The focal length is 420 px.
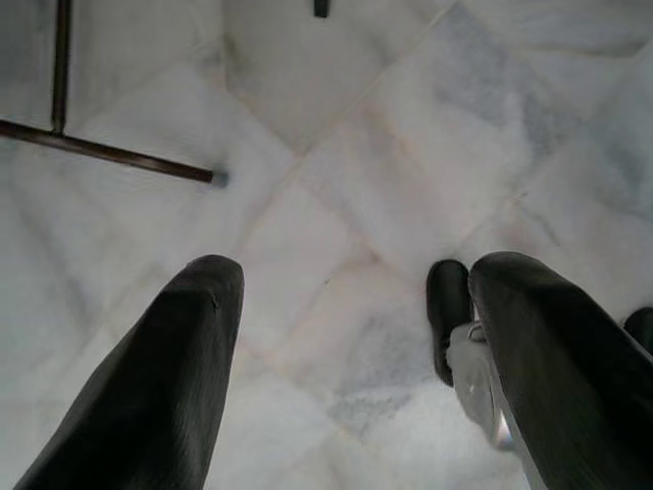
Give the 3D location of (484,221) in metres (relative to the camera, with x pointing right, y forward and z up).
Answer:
(0.233, 0.623, 0.036)

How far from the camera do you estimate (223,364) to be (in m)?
0.08

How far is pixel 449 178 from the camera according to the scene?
625mm

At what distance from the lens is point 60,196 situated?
714 millimetres

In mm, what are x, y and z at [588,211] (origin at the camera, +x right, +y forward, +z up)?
(383, 607, 49)

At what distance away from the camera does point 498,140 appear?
24.22 inches

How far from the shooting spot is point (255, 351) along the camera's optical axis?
66.9 centimetres

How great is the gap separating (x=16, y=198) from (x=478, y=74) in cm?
81.5

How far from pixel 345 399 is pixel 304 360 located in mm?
90

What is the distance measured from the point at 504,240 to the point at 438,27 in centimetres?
33.7

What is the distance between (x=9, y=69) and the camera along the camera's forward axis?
72.9cm

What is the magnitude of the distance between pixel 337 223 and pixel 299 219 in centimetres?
6.0

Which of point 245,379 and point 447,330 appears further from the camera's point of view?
point 245,379

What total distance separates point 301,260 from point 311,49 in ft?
1.08

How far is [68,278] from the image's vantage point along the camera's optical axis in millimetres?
714

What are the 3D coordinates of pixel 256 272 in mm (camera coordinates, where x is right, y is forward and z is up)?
(-119, 660, -44)

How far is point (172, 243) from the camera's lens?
0.67 metres

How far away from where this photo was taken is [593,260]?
0.61 meters

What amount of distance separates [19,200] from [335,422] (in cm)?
67.8
